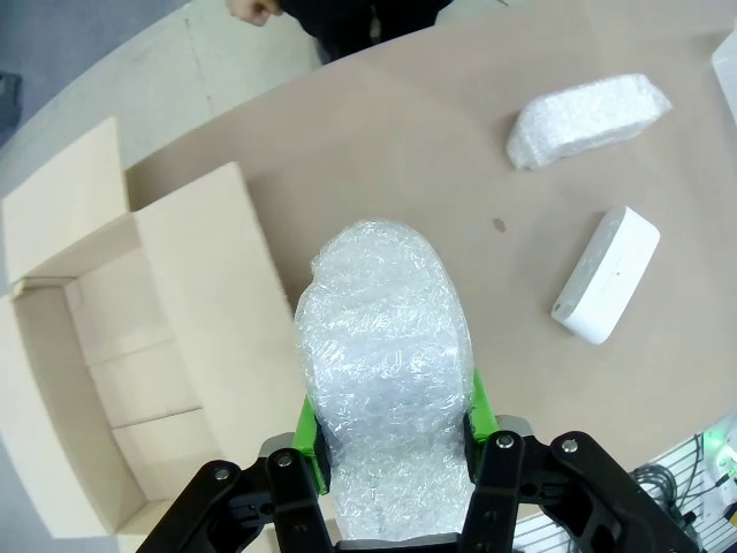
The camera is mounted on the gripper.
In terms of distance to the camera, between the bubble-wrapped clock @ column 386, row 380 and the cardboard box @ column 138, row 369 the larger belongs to the cardboard box.
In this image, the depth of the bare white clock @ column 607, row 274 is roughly 35 cm.
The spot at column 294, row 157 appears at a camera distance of 45 cm.
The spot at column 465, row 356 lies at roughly 12 cm from the camera.
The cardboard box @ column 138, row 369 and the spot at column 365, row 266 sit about 48 cm from each other.
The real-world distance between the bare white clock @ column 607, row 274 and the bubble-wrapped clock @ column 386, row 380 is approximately 32 cm.
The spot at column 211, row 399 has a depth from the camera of 36 cm.
